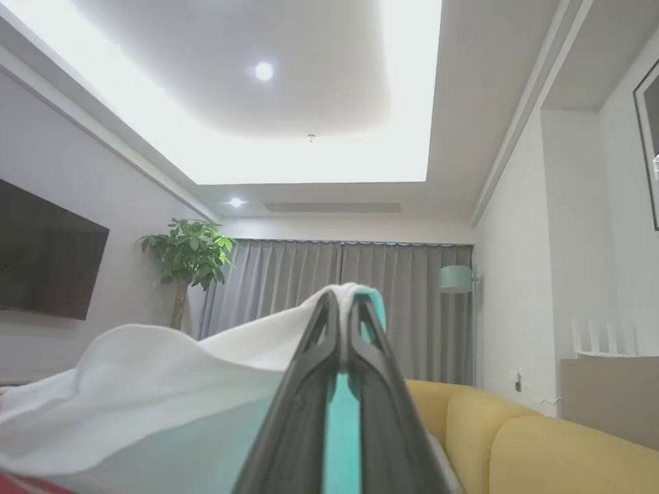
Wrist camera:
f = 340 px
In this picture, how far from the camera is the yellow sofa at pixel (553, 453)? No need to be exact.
Close to 73 centimeters.
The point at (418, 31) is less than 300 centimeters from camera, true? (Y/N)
Y
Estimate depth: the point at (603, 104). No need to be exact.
166 centimeters.
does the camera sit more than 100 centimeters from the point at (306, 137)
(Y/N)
Y
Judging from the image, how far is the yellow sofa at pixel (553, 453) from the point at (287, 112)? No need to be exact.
Best guess: 253 centimeters.
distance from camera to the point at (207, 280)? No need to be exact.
That's 325 centimeters.
